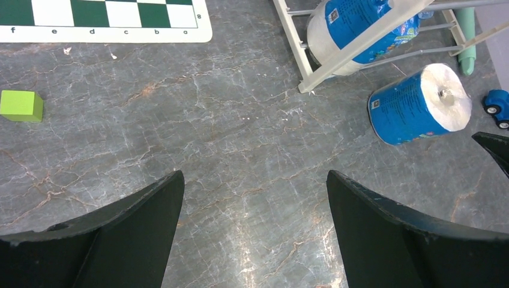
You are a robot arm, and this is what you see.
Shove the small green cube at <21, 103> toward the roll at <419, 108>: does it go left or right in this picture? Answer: right
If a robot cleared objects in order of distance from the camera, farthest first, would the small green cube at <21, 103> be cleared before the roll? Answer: no
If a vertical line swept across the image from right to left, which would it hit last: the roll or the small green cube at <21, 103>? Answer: the small green cube
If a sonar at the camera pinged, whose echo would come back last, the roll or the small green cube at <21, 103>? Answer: the roll
